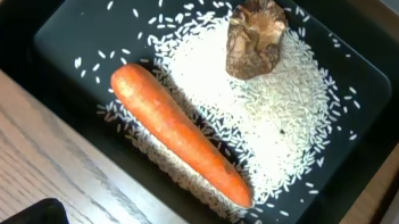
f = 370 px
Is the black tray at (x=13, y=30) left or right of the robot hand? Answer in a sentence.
Relative to the end effector, the black tray at (x=13, y=30) falls on the left.
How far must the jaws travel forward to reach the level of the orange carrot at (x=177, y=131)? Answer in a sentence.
The orange carrot at (x=177, y=131) lies ahead of the gripper tips, along the gripper axis, by 14.8 centimetres.
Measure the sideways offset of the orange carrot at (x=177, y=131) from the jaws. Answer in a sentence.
To be in line with the orange carrot at (x=177, y=131), the fingertips should slide 4.5 centimetres left.
